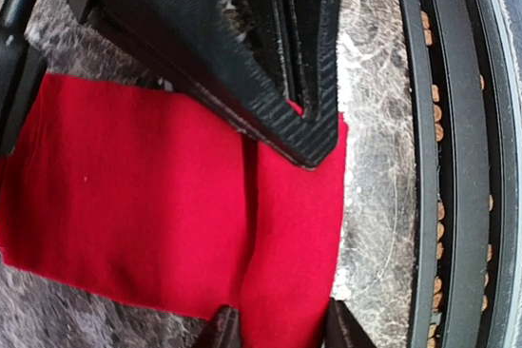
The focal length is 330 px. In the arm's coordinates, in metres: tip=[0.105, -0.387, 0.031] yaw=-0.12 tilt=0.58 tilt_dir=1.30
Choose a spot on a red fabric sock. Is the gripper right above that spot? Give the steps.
Red fabric sock: at (128, 201)
Where the gripper would land: (281, 313)
Error right in the picture ≈ -0.052 m
Error up in the picture ≈ 0.034 m
Picture right, in the arm's axes = (cos(yaw), sin(yaw)) = (cos(-0.12), sin(-0.12)) = (0.993, -0.120)
Picture up, in the arm's axes = (-sin(yaw), cos(yaw)) = (0.120, 0.993)
Move = error right × picture right + error up × picture up = -0.052 × (0.993, -0.120) + 0.034 × (0.120, 0.993) = (-0.048, 0.040) m
New position = tip + move = (0.105, -0.387) + (-0.048, 0.040) = (0.057, -0.347) m
Distance to move = √((-0.048)² + 0.040²) = 0.062 m
Lined up (within 0.02 m)? 0.062 ≥ 0.02, so no
